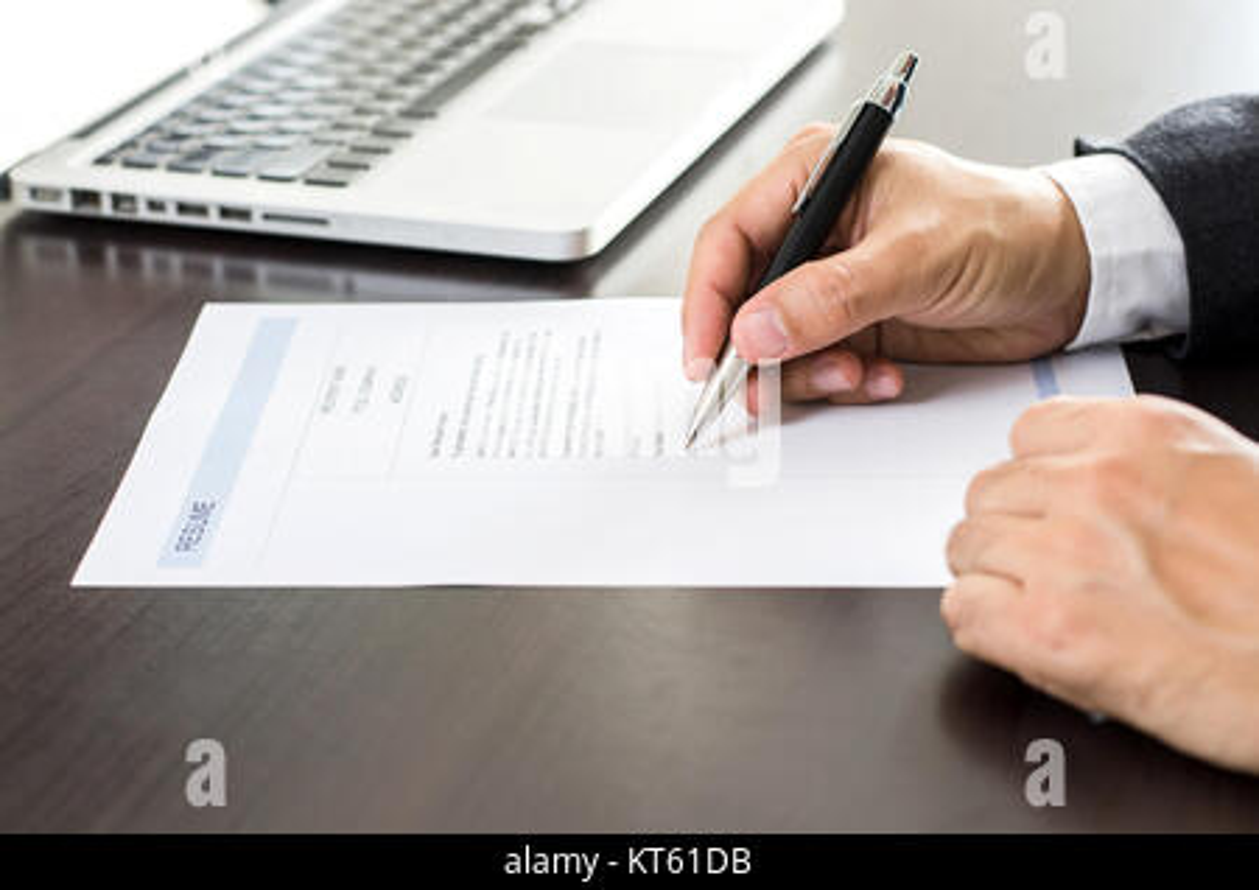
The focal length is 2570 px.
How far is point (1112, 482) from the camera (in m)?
0.645
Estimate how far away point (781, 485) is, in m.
0.704
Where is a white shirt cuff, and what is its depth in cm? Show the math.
Location: (1126, 253)
Edges: (1098, 155), (1148, 337)
Apparent size = sqrt((1148 - 1098)^2 + (337 - 155)^2) = 189 px
Real size ≈ 5.7 cm
Depth = focal length * real size / apparent size = 2570 * 5.7 / 189 = 77.5 cm
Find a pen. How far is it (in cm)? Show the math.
Location: (815, 214)
Edges: (686, 446), (907, 54)
Apparent size = sqrt((907 - 686)^2 + (446 - 54)^2) = 450 px
Real size ≈ 13.2 cm
Depth = focal length * real size / apparent size = 2570 * 13.2 / 450 = 75.4 cm
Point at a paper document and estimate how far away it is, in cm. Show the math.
Location: (538, 460)
Edges: (135, 460), (1126, 393)
Apparent size = sqrt((1126 - 135)^2 + (460 - 393)^2) = 993 px
Real size ≈ 27.8 cm
Depth = focal length * real size / apparent size = 2570 * 27.8 / 993 = 71.9 cm
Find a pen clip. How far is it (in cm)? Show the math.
Location: (826, 160)
Edges: (793, 214), (860, 104)
Apparent size = sqrt((860 - 793)^2 + (214 - 104)^2) = 129 px
Real size ≈ 3.8 cm
Depth = focal length * real size / apparent size = 2570 * 3.8 / 129 = 75.7 cm
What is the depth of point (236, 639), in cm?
66.1
